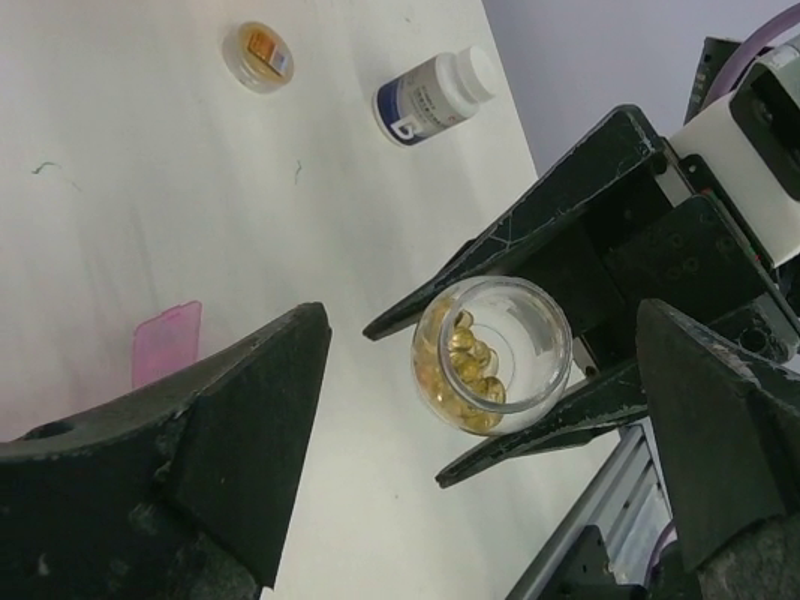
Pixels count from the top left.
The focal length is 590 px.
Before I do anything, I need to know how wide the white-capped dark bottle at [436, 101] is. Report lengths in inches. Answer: From the image, the width of the white-capped dark bottle at [436, 101] is estimated at 1.9in.
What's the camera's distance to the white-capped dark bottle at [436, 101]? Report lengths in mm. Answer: From the lens, the white-capped dark bottle at [436, 101] is about 412mm away.
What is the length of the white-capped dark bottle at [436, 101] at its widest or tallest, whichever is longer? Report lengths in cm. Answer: Judging from the image, the white-capped dark bottle at [436, 101] is about 9.2cm long.
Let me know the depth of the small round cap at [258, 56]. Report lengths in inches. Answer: Seen from the camera, the small round cap at [258, 56] lies at a depth of 13.1in.
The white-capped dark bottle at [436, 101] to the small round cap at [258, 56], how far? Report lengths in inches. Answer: The Euclidean distance from the white-capped dark bottle at [436, 101] to the small round cap at [258, 56] measures 4.9in.
